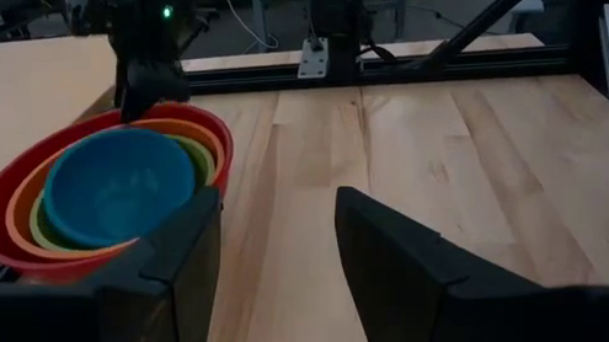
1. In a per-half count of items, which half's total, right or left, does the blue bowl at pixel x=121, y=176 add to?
left
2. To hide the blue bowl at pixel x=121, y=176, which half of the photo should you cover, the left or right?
left
